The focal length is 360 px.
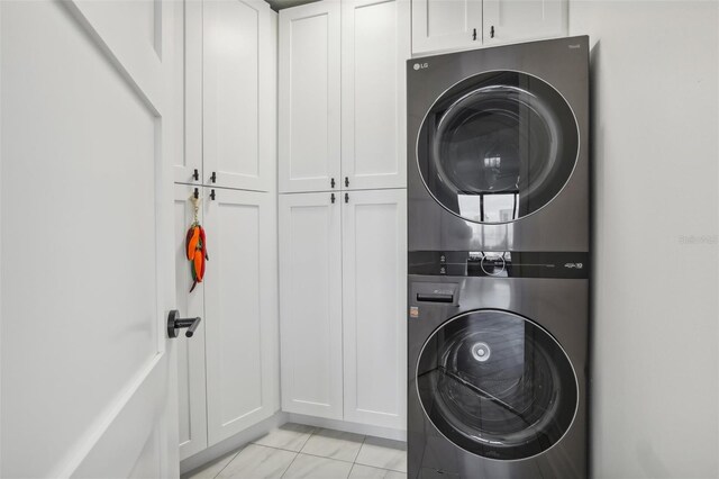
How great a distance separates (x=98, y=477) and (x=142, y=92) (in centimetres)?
57

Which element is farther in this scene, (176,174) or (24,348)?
(176,174)

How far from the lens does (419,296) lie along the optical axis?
54.1 inches

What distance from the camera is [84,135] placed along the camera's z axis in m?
0.43

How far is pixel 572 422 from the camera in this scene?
1193 millimetres

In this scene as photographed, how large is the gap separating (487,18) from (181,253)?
1.67m

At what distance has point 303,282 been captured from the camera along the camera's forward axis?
1.97 metres

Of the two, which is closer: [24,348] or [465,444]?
[24,348]

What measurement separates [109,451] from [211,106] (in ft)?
5.02

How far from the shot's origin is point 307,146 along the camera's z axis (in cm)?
197

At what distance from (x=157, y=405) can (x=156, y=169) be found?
47cm

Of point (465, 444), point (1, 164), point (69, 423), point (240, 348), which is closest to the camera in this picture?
point (1, 164)

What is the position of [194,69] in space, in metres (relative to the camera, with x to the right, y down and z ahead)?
(-0.73, -0.75, 1.59)

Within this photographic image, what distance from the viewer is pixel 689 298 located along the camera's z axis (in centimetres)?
65

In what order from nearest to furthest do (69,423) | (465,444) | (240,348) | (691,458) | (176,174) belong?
(69,423)
(691,458)
(465,444)
(176,174)
(240,348)

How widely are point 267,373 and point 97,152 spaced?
1701 millimetres

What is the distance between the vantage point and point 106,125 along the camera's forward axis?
488 mm

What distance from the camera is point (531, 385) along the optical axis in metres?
1.25

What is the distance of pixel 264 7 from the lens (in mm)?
1921

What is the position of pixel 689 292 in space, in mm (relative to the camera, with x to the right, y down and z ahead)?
(597, 97, 655)

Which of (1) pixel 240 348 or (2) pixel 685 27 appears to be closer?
(2) pixel 685 27

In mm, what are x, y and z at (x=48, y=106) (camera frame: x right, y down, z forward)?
(-299, -128, 348)

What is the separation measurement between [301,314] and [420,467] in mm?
936
